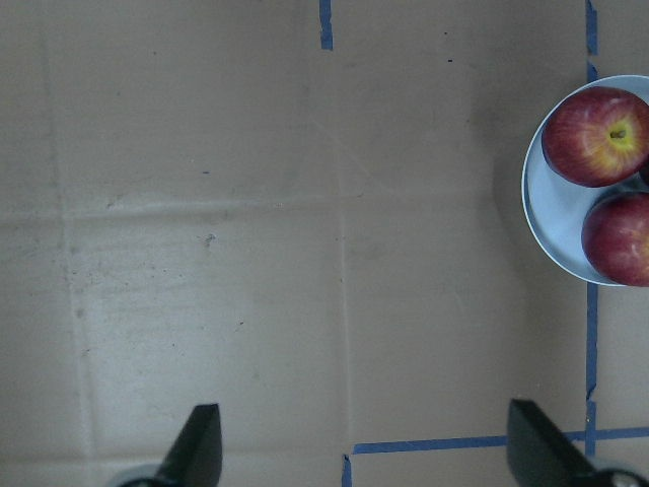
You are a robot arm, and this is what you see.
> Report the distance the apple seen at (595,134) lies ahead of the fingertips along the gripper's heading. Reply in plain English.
Roughly 202 mm.
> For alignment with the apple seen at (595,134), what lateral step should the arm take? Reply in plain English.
For the apple seen at (595,134): 189 mm right.
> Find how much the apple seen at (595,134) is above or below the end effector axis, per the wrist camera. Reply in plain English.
Estimate: 122 mm up.
